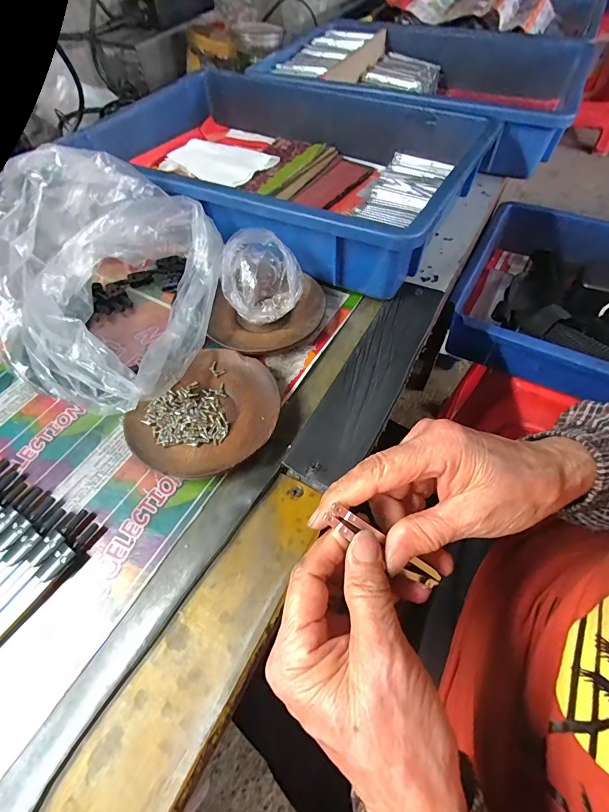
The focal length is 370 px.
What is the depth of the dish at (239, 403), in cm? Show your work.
Edges: (150, 468), (267, 368)
Physical span: about 11.9 cm
Span in the image = sqrt((267 - 150)^2 + (468 - 368)^2) = 154 px
Depth = focal length * physical span / span in the image = 370 * 11.9 / 154 = 28.6 cm
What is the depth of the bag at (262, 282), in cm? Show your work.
Edges: (260, 228), (260, 325)
Physical span: about 8.8 cm
Span in the image = 325 - 228 = 97 px
Depth = focal length * physical span / span in the image = 370 * 8.8 / 97 = 33.6 cm
